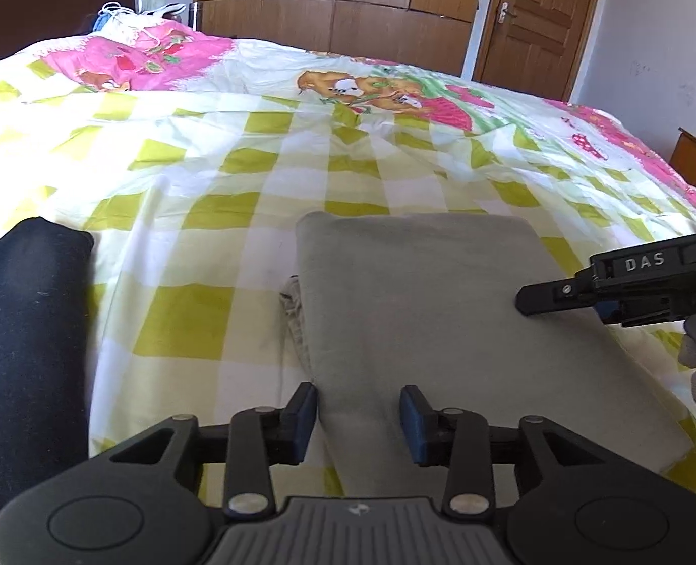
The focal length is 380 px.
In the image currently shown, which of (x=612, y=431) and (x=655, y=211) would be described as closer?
(x=612, y=431)

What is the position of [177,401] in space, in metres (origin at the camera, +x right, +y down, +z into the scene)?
(-0.089, 0.061, 0.174)

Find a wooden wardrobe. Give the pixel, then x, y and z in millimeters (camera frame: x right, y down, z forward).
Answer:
(355, 6), at (35, -1624, 1766)

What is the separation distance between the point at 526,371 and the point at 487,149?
0.41 m

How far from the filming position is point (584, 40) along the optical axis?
7.148ft

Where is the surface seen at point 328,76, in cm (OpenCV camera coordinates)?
(-4.5, -45.8, 74.5)

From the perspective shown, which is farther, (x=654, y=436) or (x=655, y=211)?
(x=655, y=211)

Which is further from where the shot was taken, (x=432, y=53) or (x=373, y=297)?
(x=432, y=53)

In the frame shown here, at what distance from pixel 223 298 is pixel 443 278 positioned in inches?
5.49

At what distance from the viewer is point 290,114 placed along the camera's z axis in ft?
1.59

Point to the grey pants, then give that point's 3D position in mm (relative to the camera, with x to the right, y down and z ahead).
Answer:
(431, 308), at (48, 15, 214)

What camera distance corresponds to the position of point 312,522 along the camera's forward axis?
0.05 metres

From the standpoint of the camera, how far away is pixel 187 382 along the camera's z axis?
0.604ft

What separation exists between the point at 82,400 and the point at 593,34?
3.67m

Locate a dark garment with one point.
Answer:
(12,359)

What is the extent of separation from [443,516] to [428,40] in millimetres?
2457

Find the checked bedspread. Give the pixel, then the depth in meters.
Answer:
(204,167), 0.365 meters

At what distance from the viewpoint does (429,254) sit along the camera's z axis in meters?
0.25

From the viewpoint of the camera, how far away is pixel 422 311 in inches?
8.36

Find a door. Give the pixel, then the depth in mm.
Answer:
(532, 20), 2143 mm

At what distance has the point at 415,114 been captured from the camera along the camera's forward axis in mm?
594

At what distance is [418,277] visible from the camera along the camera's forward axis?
23.1 cm
